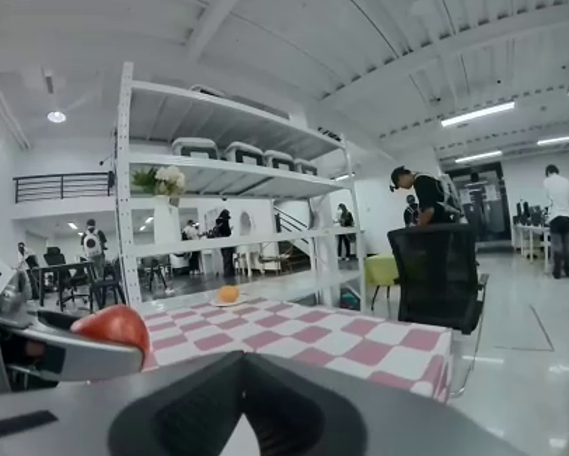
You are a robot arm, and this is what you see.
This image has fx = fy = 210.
pixel (x=381, y=296) camera distance	2.95 metres
camera-to-apple at (x=112, y=327) distance	0.13 metres
line length pixel (x=112, y=361) to the apple at (x=112, y=327)	0.03 metres
depth gap pixel (x=59, y=170) vs pixel (x=112, y=361)	3.47 metres
pixel (x=321, y=199) observed depth	2.39 metres
